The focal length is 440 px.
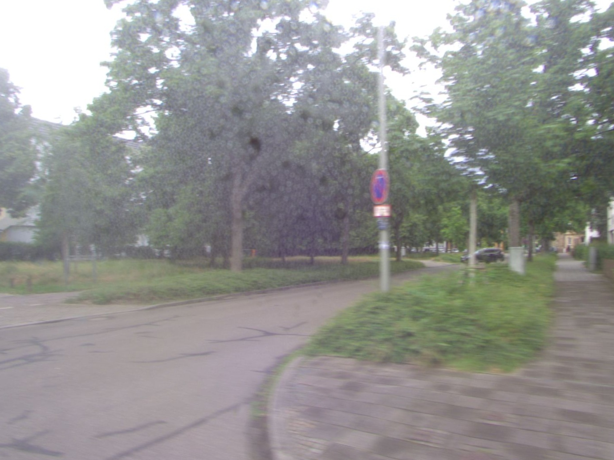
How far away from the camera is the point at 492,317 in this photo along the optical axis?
18.4ft

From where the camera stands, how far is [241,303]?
13331mm

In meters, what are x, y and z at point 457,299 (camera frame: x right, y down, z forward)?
(2.29, 1.02, 6.65)

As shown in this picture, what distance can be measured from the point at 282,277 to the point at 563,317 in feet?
40.9

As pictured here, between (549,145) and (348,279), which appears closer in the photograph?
(549,145)

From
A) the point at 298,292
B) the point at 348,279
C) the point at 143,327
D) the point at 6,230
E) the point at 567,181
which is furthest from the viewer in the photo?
the point at 6,230

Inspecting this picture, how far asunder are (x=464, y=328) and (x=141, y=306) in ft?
32.7

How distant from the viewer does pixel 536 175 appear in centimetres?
1052

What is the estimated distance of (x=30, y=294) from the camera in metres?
14.8

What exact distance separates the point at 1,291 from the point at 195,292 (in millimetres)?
7119

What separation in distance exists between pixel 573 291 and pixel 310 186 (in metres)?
14.2

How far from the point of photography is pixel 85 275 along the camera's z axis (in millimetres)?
19693

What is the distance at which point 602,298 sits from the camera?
12.4m

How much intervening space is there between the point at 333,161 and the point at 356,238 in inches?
1540

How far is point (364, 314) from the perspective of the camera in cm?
669

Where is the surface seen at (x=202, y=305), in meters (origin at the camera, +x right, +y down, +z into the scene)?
(-3.14, 2.19, 13.05)

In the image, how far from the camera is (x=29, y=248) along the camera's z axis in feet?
126

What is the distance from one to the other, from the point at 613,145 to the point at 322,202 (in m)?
17.8

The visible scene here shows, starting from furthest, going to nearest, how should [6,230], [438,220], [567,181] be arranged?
[438,220] → [6,230] → [567,181]

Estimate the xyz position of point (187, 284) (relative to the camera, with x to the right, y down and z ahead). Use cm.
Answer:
(-408, 177, 1478)

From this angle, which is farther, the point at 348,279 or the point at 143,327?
the point at 348,279

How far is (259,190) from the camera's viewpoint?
25.9m

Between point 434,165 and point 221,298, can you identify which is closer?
point 434,165
